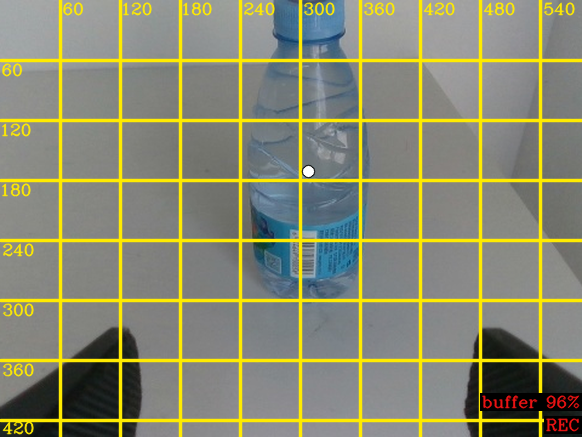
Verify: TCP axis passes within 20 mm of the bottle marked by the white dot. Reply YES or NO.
YES.
